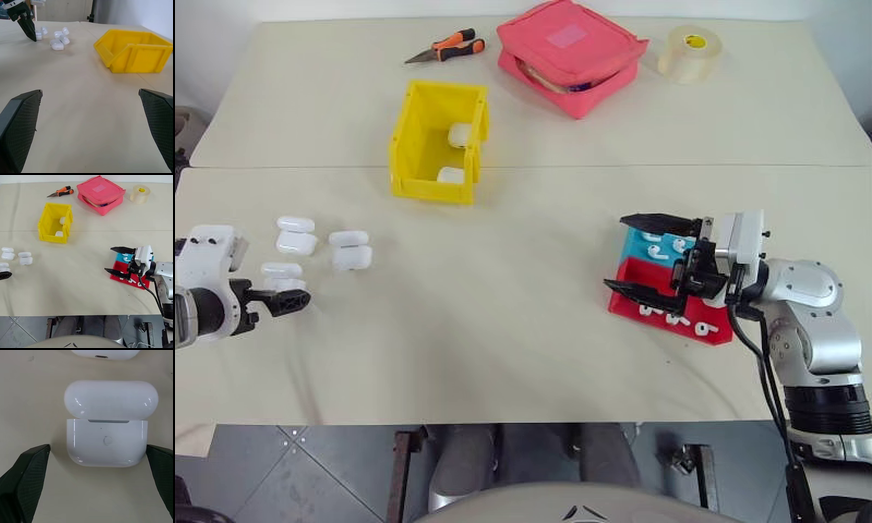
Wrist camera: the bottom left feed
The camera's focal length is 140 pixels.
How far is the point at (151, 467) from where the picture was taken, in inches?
3.5 in.
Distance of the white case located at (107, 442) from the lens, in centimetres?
8.4 cm.
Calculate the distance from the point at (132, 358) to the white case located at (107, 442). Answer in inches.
2.4 in.
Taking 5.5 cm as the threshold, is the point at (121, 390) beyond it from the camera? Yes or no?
Yes.
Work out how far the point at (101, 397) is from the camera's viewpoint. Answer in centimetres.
7.1 cm.
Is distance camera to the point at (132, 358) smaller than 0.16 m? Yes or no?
Yes.
